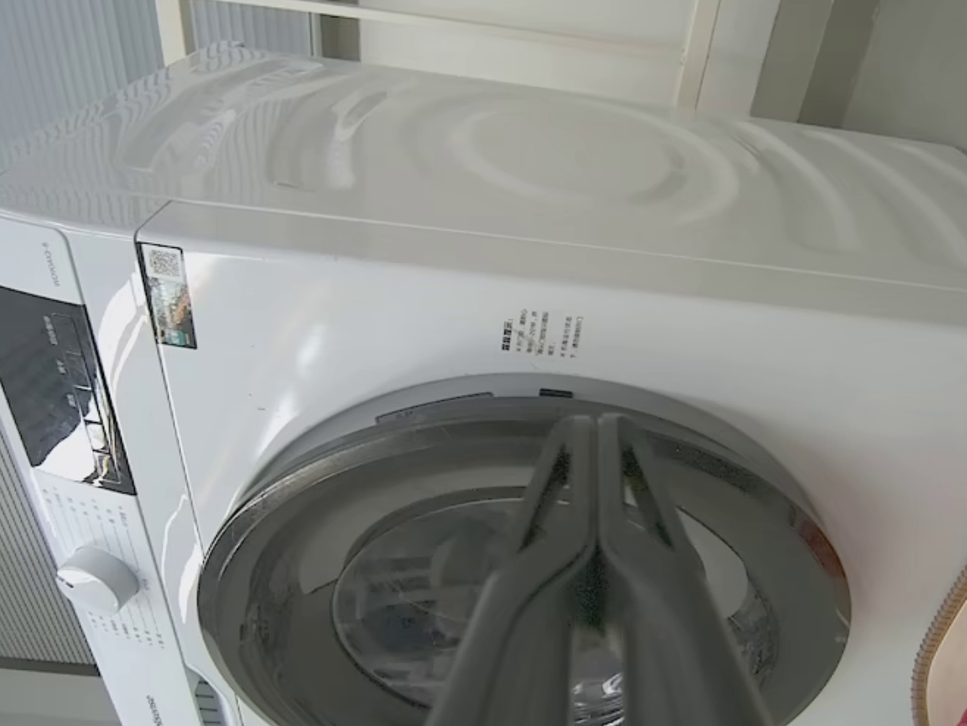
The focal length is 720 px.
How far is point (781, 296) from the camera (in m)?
0.429
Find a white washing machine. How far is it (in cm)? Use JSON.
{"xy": [316, 268], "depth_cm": 41.0}
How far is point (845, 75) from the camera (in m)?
1.090
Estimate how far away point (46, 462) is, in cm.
49.8
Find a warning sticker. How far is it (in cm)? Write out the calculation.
Pixel: (538, 331)
Edge pixels: (502, 331), (582, 335)
Span in the image = sqrt((582 - 502)^2 + (335 - 331)^2) = 80 px
Real span ≈ 4.8 cm
Depth = focal length * real span / span in the image = 720 * 4.8 / 80 = 43.2 cm
